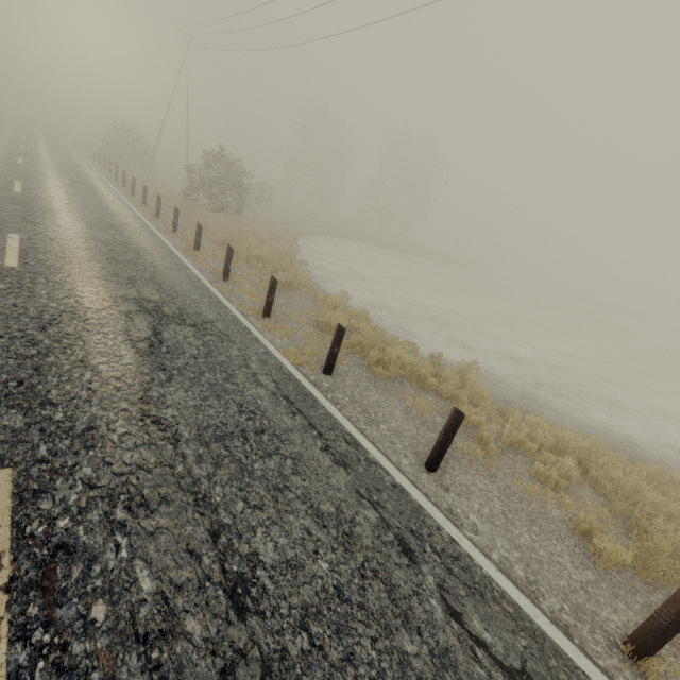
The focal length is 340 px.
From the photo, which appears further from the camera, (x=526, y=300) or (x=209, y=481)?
(x=526, y=300)

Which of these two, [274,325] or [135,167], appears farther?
[135,167]

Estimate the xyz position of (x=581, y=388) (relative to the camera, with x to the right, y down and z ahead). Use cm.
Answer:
(836, 167, 1176)

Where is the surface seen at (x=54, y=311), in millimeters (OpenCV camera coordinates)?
(-4359, -430, 5195)

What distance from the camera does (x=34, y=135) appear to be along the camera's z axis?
3052 centimetres

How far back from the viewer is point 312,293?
11.0 meters

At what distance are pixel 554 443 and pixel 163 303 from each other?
8.06 meters

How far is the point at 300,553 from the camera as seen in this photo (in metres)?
2.94

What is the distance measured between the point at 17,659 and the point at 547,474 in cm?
615

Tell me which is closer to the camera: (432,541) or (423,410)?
(432,541)

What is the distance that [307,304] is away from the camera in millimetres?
10164

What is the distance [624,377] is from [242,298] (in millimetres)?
17117

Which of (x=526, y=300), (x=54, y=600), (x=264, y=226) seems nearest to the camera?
(x=54, y=600)

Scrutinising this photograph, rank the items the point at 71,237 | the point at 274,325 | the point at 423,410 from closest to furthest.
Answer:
the point at 423,410, the point at 274,325, the point at 71,237

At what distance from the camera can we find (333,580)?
281 cm

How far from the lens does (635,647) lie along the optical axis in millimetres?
3170

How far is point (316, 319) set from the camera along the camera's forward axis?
865 centimetres

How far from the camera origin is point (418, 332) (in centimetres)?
1195

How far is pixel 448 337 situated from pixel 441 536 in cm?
965

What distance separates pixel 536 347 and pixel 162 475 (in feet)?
53.8
